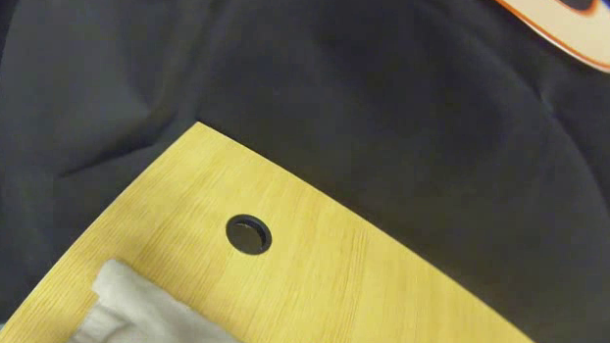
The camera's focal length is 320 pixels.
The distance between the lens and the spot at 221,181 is 36.4cm.
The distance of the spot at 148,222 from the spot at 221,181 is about 11.6cm.
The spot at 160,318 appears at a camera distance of 19.2cm.
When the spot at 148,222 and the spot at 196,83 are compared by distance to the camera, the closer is the spot at 148,222.
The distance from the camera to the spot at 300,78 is 34.0cm.
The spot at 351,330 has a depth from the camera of 30.0cm.
